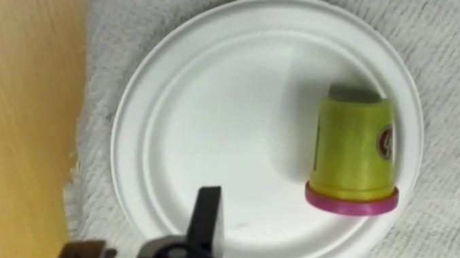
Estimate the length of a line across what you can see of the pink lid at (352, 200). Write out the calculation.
Actual size ≈ 4.7 cm
Edges: (305, 198), (397, 203)
Apparent size = √((397 − 305)² + (203 − 198)²) = 92 px
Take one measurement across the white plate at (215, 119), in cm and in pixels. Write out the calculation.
Actual size ≈ 17.0 cm
Edges: (130, 81), (413, 185)
Apparent size = √((413 − 130)² + (185 − 81)²) = 302 px
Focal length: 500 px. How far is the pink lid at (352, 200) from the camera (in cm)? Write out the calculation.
Distance from the camera = focal length × actual size / apparent size = 500 × 4.7 / 92 = 25.5 cm
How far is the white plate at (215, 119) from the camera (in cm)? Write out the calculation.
Distance from the camera = focal length × actual size / apparent size = 500 × 17.0 / 302 = 28.1 cm
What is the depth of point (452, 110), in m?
0.295
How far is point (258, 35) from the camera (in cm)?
25.5
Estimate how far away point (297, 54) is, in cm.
26.5
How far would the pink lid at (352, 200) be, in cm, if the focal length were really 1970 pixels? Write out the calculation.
Distance from the camera = focal length × actual size / apparent size = 1970 × 4.7 / 92 = 100.6 cm
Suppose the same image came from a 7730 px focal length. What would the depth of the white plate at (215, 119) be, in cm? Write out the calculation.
Distance from the camera = focal length × actual size / apparent size = 7730 × 17.0 / 302 = 435.1 cm
